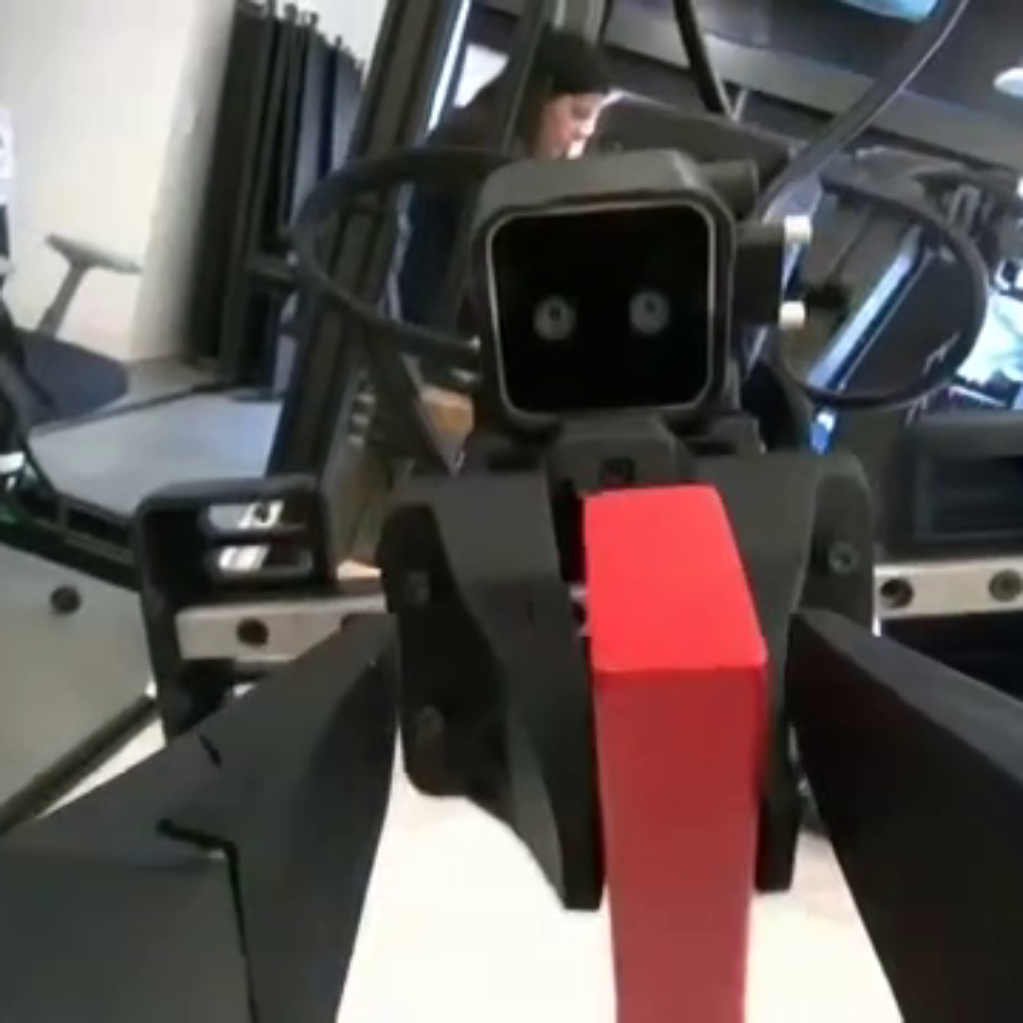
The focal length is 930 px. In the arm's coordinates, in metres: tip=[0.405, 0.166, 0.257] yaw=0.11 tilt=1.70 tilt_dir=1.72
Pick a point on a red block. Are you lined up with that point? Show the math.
Red block: pixel (677, 635)
Spot straight below the gripper: (616, 659)
Error right in the picture ≈ 0.001 m
Error up in the picture ≈ -0.017 m, after correcting for the viewing angle (in raw pixels, the point is above the landing spot)
Picture right, in the arm's axes = (cos(yaw), sin(yaw)) = (cos(0.11), sin(0.11)) = (0.994, 0.110)
Picture up, in the arm's axes = (-sin(yaw), cos(yaw)) = (-0.110, 0.994)
Move = error right × picture right + error up × picture up = 0.001 × (0.994, 0.110) + (-0.017) × (-0.110, 0.994) = (0.003, -0.017) m
Target = tip + move = (0.405, 0.166) + (0.003, -0.017) = (0.408, 0.149) m
Length of the move = √(0.003² + (-0.017)²) = 0.017 m
Lined up (within 0.02 m)? 0.017 < 0.02, so yes
